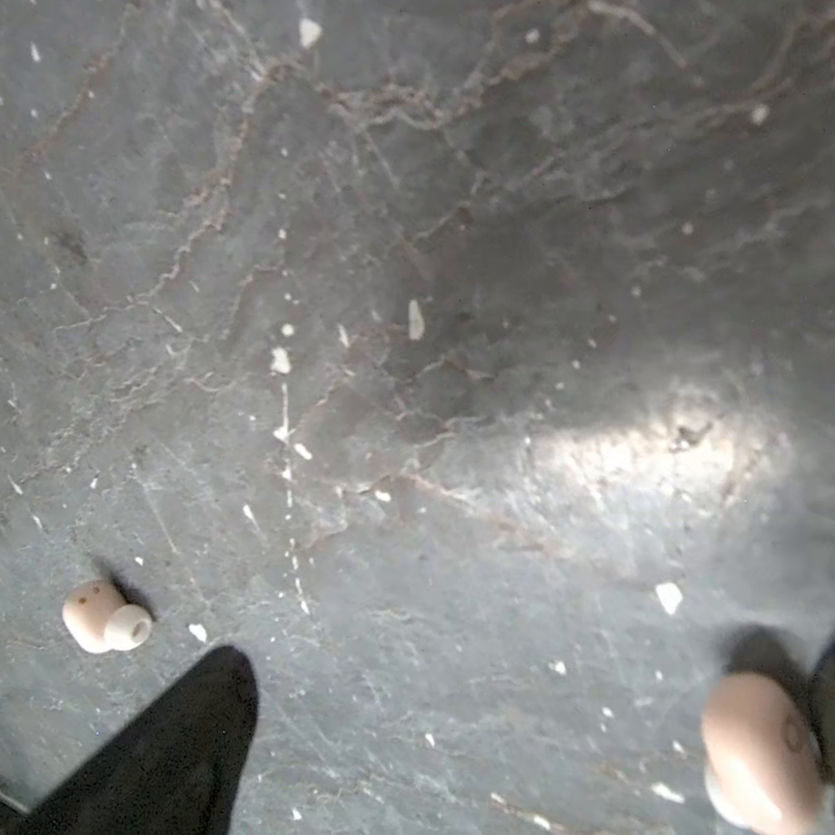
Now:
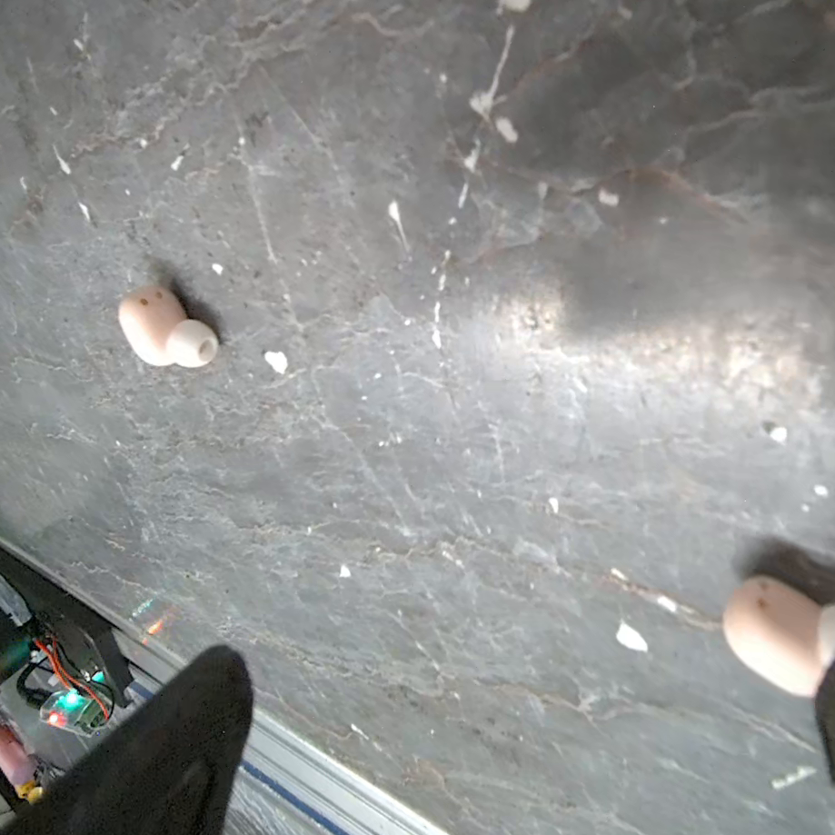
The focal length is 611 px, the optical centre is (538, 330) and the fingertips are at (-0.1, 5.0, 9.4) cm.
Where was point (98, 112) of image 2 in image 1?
[33, 449]
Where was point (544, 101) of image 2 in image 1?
[320, 431]
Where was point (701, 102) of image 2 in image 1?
[416, 428]
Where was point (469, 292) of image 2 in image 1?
[315, 569]
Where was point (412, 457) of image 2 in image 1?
[317, 706]
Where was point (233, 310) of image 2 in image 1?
[158, 592]
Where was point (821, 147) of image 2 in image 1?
[499, 455]
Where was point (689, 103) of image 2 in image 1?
[409, 429]
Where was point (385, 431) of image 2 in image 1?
[291, 685]
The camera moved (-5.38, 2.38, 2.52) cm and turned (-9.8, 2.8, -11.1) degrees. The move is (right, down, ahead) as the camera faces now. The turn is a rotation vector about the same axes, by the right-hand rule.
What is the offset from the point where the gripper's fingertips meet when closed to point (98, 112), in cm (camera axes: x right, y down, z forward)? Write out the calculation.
In image 1: (33, 449)
Lens distortion: small, but non-square pixels can throw off triangulation
Depth by eye: about 15.7 cm
Right of the camera: about -11.3 cm
Down from the camera: about -5.3 cm
Offset = (right, down, depth) - fingertips = (-11.3, -5.3, 15.7) - (-0.1, 5.0, 9.4) = (-11.2, -10.3, 6.3) cm
Would closing now pinch that exact spot? no
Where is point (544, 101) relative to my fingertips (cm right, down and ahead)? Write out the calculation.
In image 1: (320, 431)
Lens distortion: small
With the camera's turn undone = (320, 431) rotated by (9.8, -2.8, 11.1) degrees = (282, 280)
Shift in x = 282 - 544 = -262 px
Pixels from centre = 282 - 538 = -256 px
Depth = (focal length * move right - pixels from centre * move ahead) / shift = (611 * (-5.38) - (-256) * 2.52) / (-262) = (-3287.18 - (-645.12)) / (-262) = -2642.06 / (-262) = 10.1 cm
Right of the camera: about 0.1 cm
Down from the camera: about -3.6 cm
Offset = (right, down, depth) - fingertips = (0.1, -3.6, 10.1) - (-0.1, 5.0, 9.4) = (0.2, -8.6, 0.7) cm
Would closing now pinch that exact spot? no
